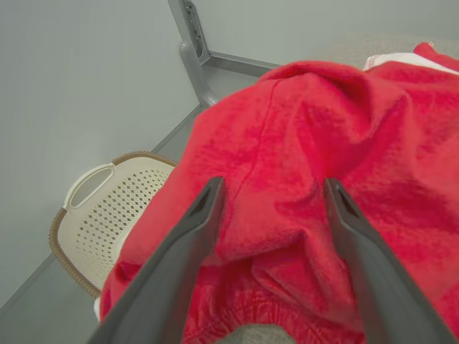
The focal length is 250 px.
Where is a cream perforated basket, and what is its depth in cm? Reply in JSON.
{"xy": [106, 211], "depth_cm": 51.3}
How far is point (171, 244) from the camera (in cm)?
7.3
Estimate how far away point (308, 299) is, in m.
0.097
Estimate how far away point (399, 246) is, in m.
0.100
